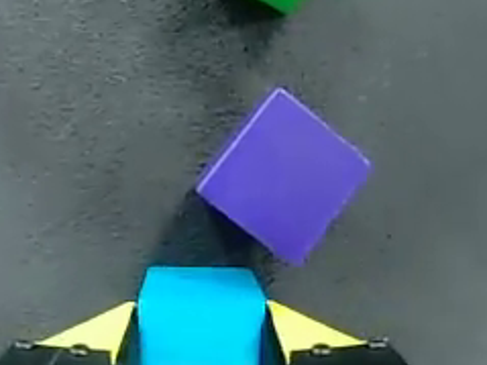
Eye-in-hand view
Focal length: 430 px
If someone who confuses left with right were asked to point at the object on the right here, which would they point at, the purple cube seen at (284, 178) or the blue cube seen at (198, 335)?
the blue cube
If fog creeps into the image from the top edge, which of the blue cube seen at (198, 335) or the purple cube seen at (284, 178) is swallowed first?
the purple cube
